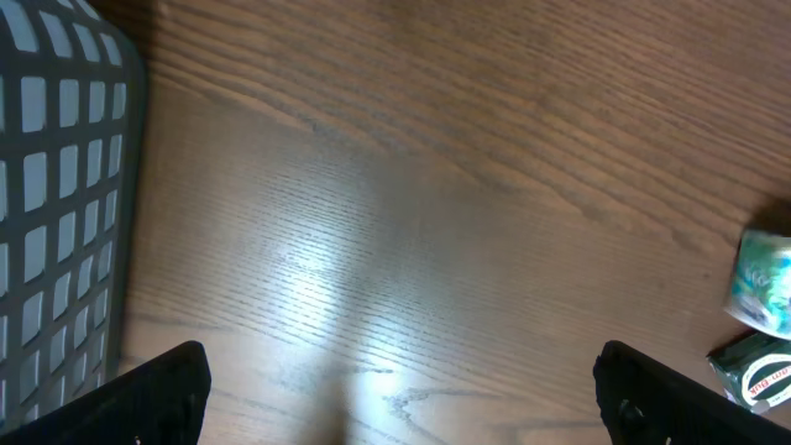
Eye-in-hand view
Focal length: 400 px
<question>Is the tool tip left of the green packet seen at (x=750, y=364)? Answer yes or no.</question>
<answer>yes</answer>
<question>What's the approach-axis offset to the green packet seen at (x=750, y=364) from the fingertips? Round it.</question>
<answer>18 centimetres</answer>
